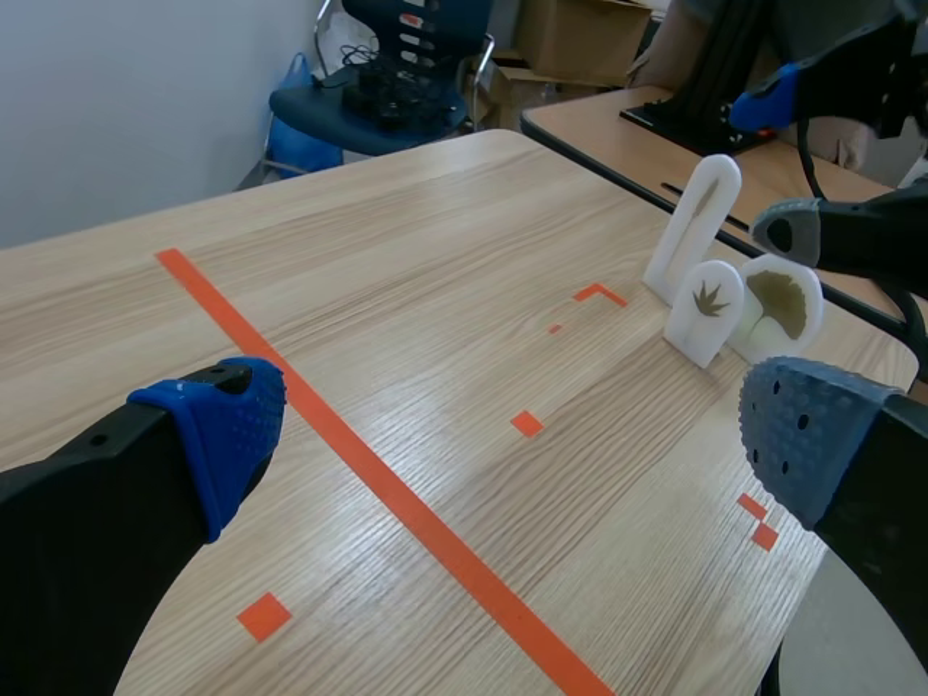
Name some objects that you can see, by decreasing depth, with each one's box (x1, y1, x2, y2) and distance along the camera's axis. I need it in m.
- cardboard box: [515, 0, 652, 86], 1.949 m
- blue plastic bag: [268, 52, 344, 178], 1.627 m
- dark blue chair: [270, 0, 493, 155], 1.469 m
- black monitor stand: [622, 0, 776, 157], 0.966 m
- white plastic bookmark: [644, 155, 741, 304], 0.512 m
- white plastic bookmark: [729, 255, 824, 364], 0.490 m
- white plastic bookmark: [664, 260, 745, 368], 0.490 m

